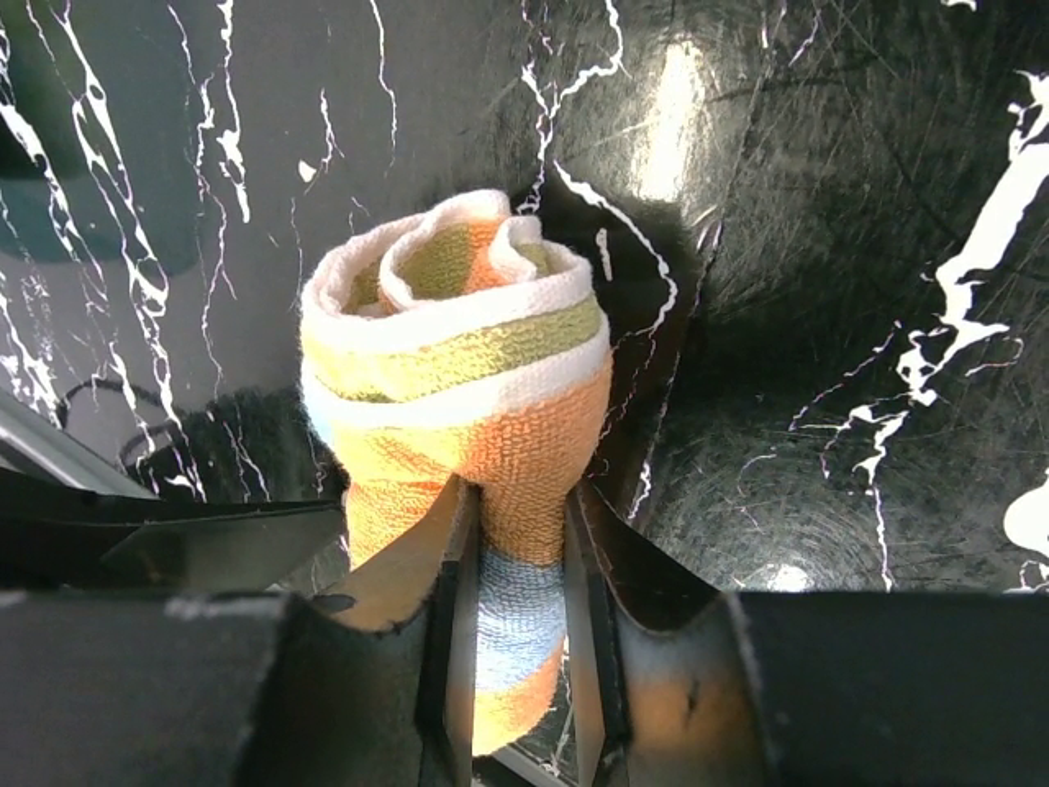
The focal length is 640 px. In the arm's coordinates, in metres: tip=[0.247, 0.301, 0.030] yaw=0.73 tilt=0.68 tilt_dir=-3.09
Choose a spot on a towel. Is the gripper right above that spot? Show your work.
Towel: at (456, 353)
Going straight down, the gripper lands at: (571, 441)
Gap right in the picture ≈ 0.003 m
Gap up in the picture ≈ 0.042 m
Picture right, in the arm's axes = (cos(yaw), sin(yaw)) = (cos(0.73), sin(0.73)) = (0.745, 0.667)
Picture up, in the arm's axes = (-sin(yaw), cos(yaw)) = (-0.667, 0.745)
Move = gap right × picture right + gap up × picture up = 0.003 × (0.745, 0.667) + 0.042 × (-0.667, 0.745) = (-0.026, 0.033) m
Target = tip + move = (0.247, 0.301) + (-0.026, 0.033) = (0.221, 0.334) m
Distance to move = √((-0.026)² + 0.033²) = 0.042 m
Lined up (within 0.02 m)? 0.042 ≥ 0.02, so no
